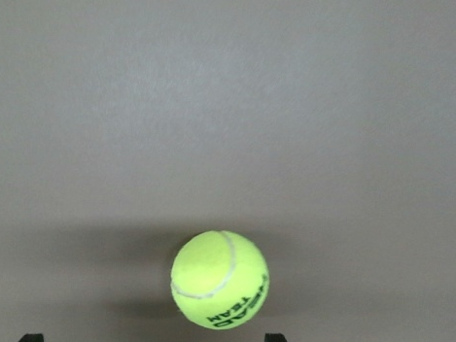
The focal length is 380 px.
[request] Camera distance of the tennis ball @ column 220, row 272? [m]
[reply] 0.181
[request] Tell me if the tennis ball @ column 220, row 272 would slide into a 0.11 meters opening without touching the sides. True or false?
[reply] true
